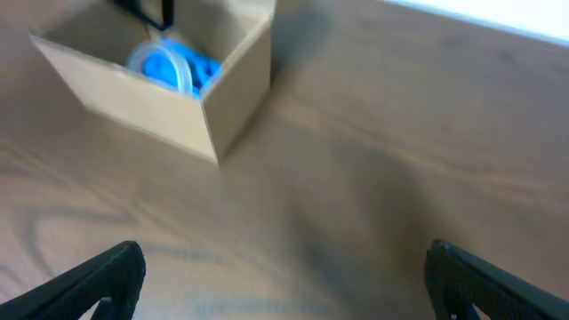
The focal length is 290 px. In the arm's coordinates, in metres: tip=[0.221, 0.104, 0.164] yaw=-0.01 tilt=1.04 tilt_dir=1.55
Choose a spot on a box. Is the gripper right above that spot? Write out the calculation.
Box: pixel (85, 44)
Spot straight below the gripper: below the image
Offset right in the image ≈ -0.221 m
Offset up in the image ≈ 0.259 m
Image right, in the arm's axes = (cos(yaw), sin(yaw)) = (cos(-0.01), sin(-0.01)) = (1.000, -0.010)
Image up, in the arm's axes = (-sin(yaw), cos(yaw)) = (0.010, 1.000)
Move = offset right · image right + offset up · image up = -0.221 · (1.000, -0.010) + 0.259 · (0.010, 1.000) = (-0.218, 0.261) m
Target = tip + move = (0.221, 0.104) + (-0.218, 0.261) = (0.003, 0.365) m
Length of the move = √((-0.218)² + 0.261²) = 0.340 m
Lined up (within 0.02 m)? 0.340 ≥ 0.02, so no
